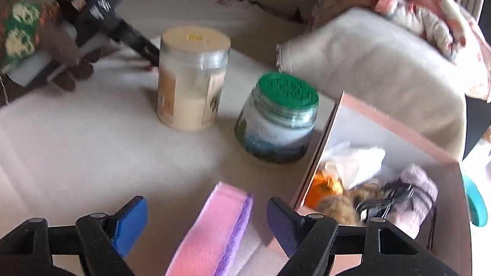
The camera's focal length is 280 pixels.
<question>Which side of the cream-lidded jar located at (194, 54) would I tap, left or right as seen in the image, to move it closer to the green-lidded jar located at (277, 120)?</question>
<answer>Left</answer>
<question>Suppose the image is a map with north at the bottom. Is the cream-lidded jar located at (194, 54) north of the green-lidded jar located at (277, 120)?</question>
<answer>No</answer>
<question>A robot computes the horizontal offset from the green-lidded jar located at (277, 120) to the cream-lidded jar located at (194, 54) in image pixels, with x increasing rightward. Is that offset negative or positive?</question>
<answer>Negative</answer>
